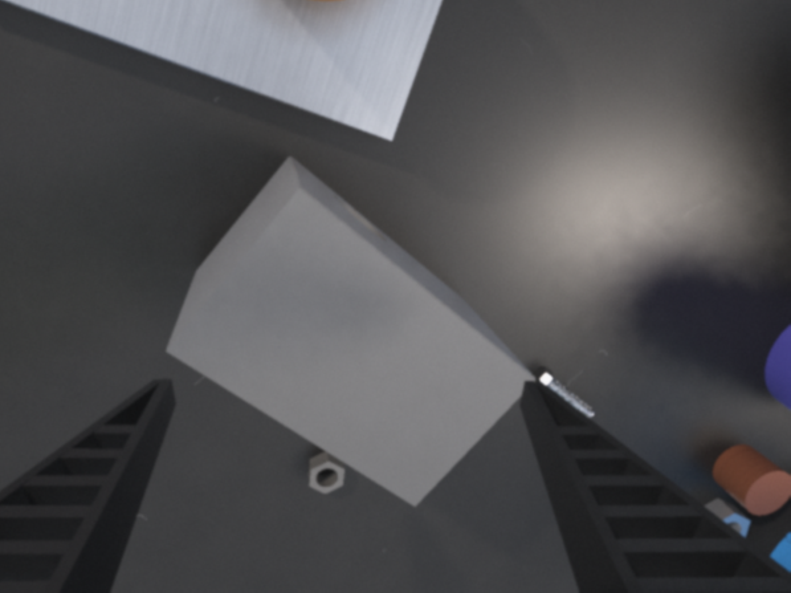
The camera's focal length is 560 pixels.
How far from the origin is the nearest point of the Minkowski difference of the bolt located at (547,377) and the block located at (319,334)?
~0.045 metres

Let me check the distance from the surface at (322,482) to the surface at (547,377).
~0.096 metres

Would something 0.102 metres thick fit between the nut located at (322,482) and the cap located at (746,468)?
yes

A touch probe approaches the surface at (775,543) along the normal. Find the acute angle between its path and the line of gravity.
~89°

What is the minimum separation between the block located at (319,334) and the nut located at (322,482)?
~0.029 metres

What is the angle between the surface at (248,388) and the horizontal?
~0°

